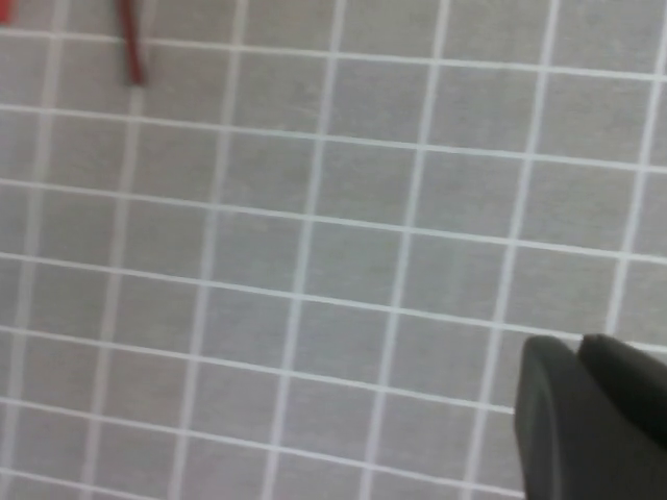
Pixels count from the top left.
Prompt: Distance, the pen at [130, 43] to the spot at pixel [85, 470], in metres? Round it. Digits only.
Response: 0.23

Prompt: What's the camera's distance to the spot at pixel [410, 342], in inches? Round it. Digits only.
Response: 12

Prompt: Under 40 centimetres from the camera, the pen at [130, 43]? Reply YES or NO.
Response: YES.

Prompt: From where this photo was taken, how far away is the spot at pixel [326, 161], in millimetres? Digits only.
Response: 302

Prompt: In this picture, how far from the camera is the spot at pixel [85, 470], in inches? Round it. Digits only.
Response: 13

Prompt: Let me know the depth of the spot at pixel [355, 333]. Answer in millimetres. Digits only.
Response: 307

